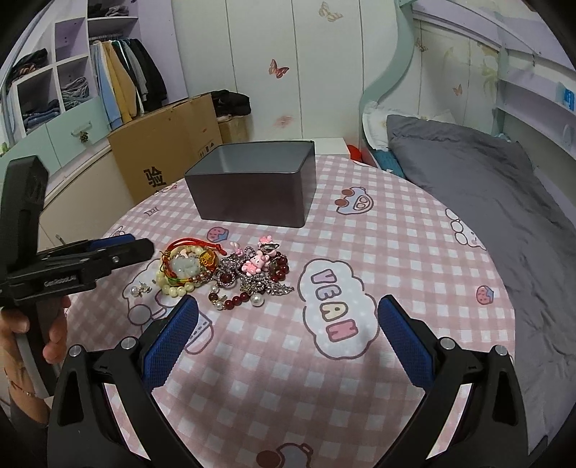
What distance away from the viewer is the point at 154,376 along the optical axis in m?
0.06

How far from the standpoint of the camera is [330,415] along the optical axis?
10.7 centimetres

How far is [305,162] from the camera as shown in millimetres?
221

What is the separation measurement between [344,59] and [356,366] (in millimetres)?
1432

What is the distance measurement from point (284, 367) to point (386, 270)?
0.12 meters

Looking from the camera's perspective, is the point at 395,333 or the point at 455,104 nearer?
the point at 395,333

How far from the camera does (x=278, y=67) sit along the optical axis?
3.467 feet

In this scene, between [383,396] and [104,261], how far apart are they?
0.21 metres

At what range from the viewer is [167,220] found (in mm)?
288

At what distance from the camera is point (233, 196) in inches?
9.36

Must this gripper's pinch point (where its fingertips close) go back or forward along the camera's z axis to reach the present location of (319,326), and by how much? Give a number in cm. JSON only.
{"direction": "forward", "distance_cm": 2.9}

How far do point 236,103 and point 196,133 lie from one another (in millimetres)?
400

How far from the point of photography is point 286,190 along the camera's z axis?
8.48 inches

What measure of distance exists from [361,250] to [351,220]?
47mm

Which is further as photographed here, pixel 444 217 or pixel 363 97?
pixel 363 97

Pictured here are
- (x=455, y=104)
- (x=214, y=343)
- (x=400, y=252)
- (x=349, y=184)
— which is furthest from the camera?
(x=455, y=104)

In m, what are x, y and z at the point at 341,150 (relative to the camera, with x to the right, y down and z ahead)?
(0.299, -0.466, 1.148)

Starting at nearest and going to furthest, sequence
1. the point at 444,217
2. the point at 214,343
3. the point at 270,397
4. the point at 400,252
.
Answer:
the point at 270,397 → the point at 214,343 → the point at 400,252 → the point at 444,217

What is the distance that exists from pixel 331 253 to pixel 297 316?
0.07 m

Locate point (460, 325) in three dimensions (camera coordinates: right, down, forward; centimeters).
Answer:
(14.6, 7.5, 13.3)

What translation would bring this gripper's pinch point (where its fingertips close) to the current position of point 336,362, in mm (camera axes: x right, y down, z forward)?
(34, 53, 6)

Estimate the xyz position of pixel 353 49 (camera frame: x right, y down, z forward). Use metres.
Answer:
(0.388, -1.080, 0.918)

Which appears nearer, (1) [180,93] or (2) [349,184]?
(2) [349,184]

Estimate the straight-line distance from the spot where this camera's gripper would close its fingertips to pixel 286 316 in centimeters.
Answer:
4.8

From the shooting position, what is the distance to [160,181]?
0.85 metres

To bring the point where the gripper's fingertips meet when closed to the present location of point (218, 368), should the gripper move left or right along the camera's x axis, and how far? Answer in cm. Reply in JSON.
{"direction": "left", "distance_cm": 5.2}

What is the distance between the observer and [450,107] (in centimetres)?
101.2
